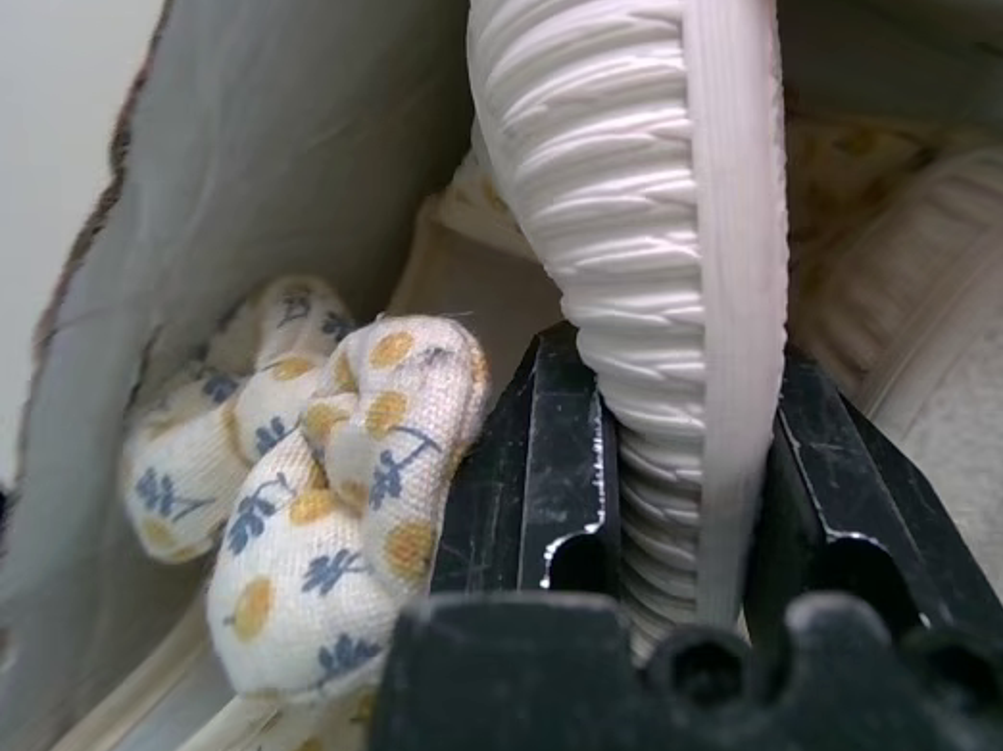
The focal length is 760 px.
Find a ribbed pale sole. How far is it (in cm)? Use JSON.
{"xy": [625, 68], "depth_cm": 6.3}
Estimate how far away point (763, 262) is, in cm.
6.3
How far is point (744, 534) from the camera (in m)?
0.073
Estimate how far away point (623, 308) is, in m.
0.066
